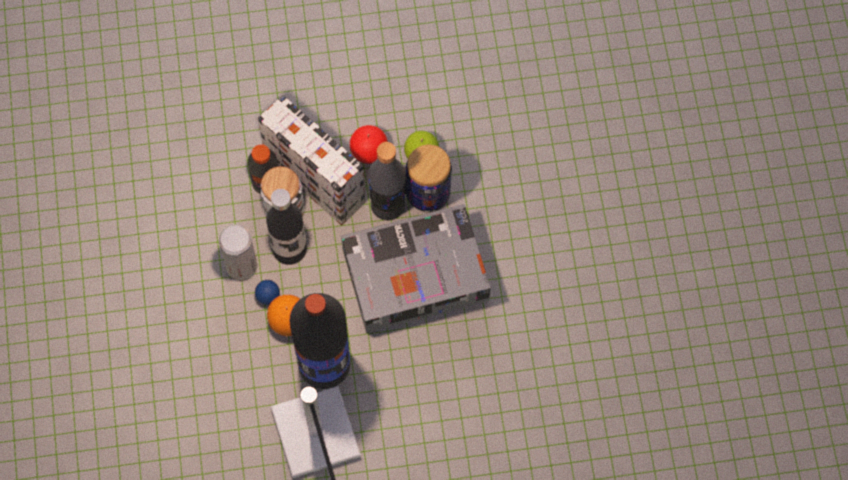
Q1. Can you tell how far the surface at (86, 443) is from the camera? Answer in m.
A1. 2.90 m

Q2. Can you tell how far the box @ (314, 159) is from the camera? Answer in m.
A2. 2.91 m

Q3. Can you tell how far the can @ (238, 252) is from the camera? Answer in m.
A3. 2.88 m

Q4. Can you tell how far the bottle @ (387, 184) is from the camera? Answer in m.
A4. 2.91 m

Q5. Can you tell how far the surface at (444, 199) is from the camera? Answer in m.
A5. 3.02 m

Q6. Can you tell how far the surface at (612, 293) is from the camera? Answer in m.
A6. 3.00 m

Q7. i need the depth for the surface at (371, 253)
Answer in m.
A7. 2.96 m

